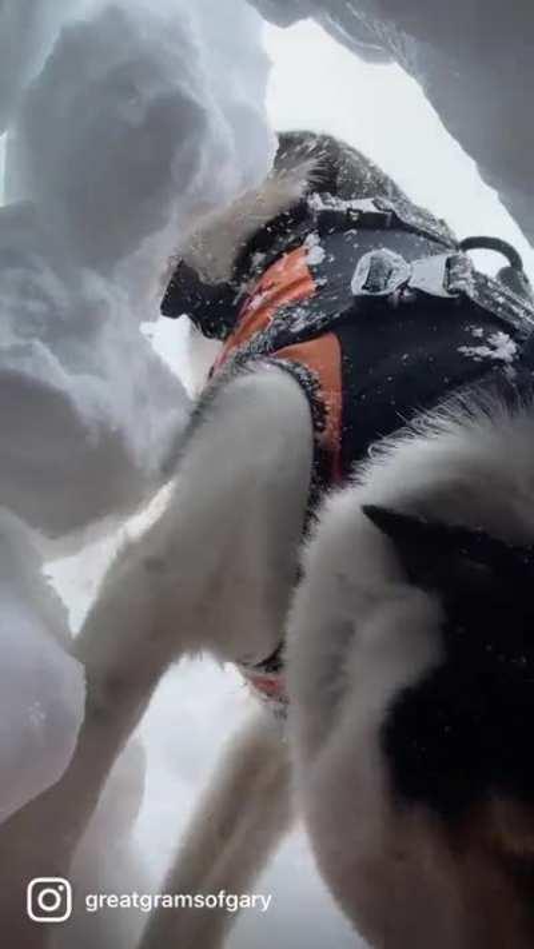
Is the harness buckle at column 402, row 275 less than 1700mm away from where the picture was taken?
Yep
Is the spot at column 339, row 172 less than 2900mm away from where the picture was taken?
Yep
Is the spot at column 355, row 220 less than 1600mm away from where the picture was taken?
Yep
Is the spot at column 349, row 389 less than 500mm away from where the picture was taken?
Nope
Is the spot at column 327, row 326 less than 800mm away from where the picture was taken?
Nope
